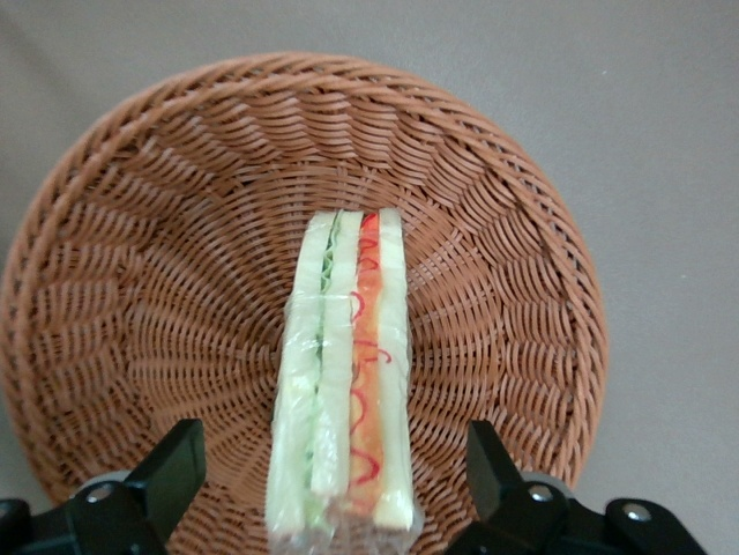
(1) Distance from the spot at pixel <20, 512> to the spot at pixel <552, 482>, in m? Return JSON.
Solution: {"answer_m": 0.181}
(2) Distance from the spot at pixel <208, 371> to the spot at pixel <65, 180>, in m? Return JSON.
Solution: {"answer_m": 0.122}
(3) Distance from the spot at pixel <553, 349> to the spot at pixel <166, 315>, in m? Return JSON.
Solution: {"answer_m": 0.212}
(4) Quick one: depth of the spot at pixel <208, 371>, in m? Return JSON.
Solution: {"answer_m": 0.260}
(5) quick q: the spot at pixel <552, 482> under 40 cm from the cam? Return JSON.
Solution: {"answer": true}
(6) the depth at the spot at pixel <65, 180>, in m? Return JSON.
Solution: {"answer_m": 0.202}
